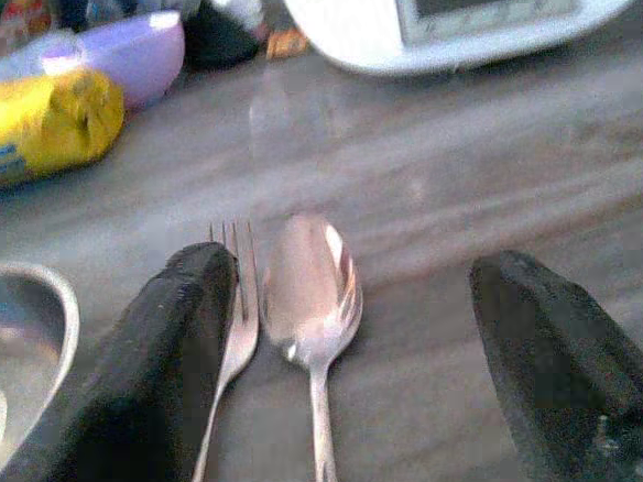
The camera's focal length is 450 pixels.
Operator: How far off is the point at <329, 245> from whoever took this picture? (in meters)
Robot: 0.186
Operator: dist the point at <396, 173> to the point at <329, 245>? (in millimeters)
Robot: 80
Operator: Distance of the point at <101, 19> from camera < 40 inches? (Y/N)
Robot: Y.
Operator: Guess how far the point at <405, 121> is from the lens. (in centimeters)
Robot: 29.0
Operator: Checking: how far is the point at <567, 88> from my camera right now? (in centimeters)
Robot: 28.2
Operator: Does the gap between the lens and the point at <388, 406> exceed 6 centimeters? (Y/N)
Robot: Y.
